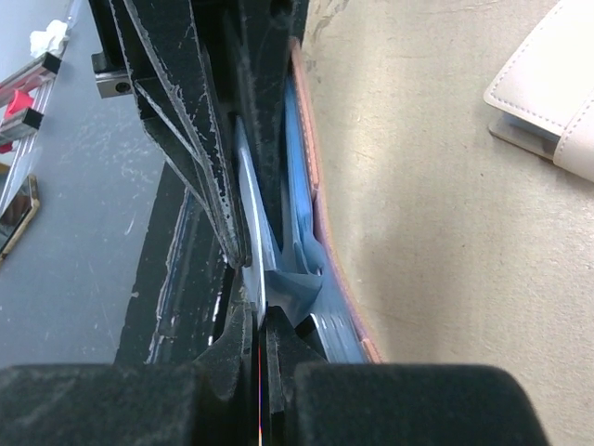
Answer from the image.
- Which is nearer in depth, the point at (323,121) or the beige snap wallet at (580,103)?
- Of the beige snap wallet at (580,103) and the point at (323,121), the one nearer the lens is the beige snap wallet at (580,103).
- Is the point at (342,131) at less than 38 cm from the camera? Reply YES or NO.
- YES
- Depth reading at the point at (123,358)?
- The point at (123,358) has a depth from the camera of 34.2 cm.
- What is the depth value of the point at (593,358)?
- The point at (593,358) lies at roughly 17.6 cm from the camera.
- From where the camera is, is the point at (136,62) the more distant one compared to the point at (264,371)? Reply YES or NO.
- YES
- At what distance from the camera does the point at (457,352) appear?
- The point at (457,352) lies at roughly 20.6 cm from the camera.
- The point at (457,352) and the beige snap wallet at (580,103): distance?
- The distance from the point at (457,352) to the beige snap wallet at (580,103) is 12.5 cm.
